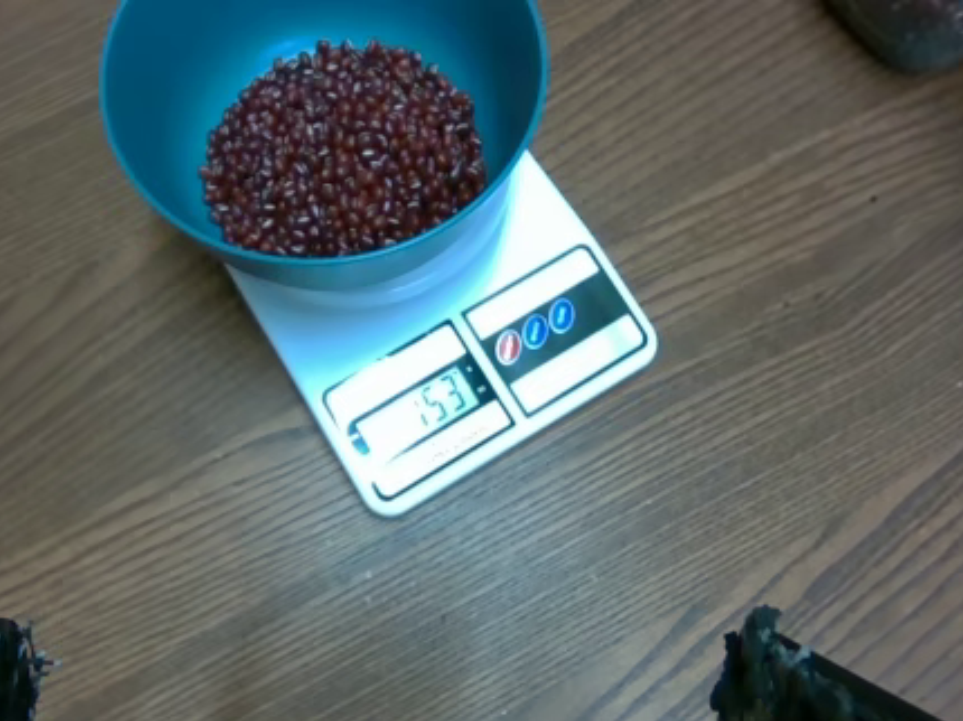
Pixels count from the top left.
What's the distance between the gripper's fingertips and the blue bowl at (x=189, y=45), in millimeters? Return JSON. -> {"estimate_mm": 295}
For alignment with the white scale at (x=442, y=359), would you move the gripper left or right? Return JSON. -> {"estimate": "right"}
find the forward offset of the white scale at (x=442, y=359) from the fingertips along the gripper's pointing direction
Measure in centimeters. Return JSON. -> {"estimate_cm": 23.0}
